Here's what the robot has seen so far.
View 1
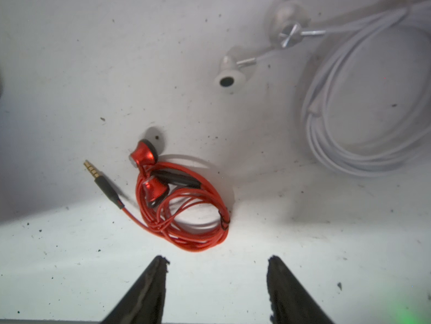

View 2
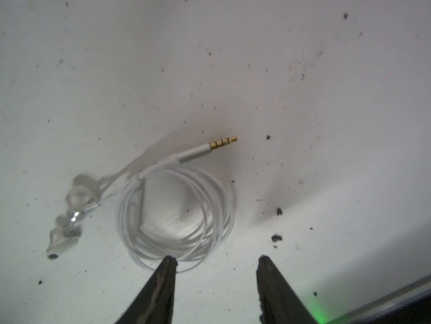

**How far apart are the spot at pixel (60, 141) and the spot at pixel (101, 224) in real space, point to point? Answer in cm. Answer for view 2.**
5.0 centimetres

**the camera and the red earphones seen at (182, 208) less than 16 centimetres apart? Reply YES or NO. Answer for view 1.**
YES

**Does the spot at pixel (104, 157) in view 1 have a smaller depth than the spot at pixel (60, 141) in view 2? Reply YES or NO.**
NO

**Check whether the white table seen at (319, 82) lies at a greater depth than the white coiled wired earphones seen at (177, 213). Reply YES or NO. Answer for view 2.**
NO

